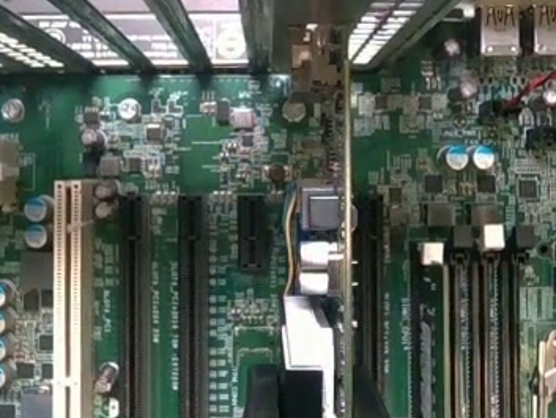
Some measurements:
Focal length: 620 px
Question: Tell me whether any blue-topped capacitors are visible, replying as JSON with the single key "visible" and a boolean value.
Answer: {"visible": true}

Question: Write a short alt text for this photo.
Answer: Gripper holding a card above a green circuit board

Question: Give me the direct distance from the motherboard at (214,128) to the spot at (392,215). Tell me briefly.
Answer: Around 70 millimetres.

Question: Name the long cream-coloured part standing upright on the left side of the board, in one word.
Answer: Slot

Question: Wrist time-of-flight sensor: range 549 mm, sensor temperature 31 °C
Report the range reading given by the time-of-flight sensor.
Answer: 549 mm

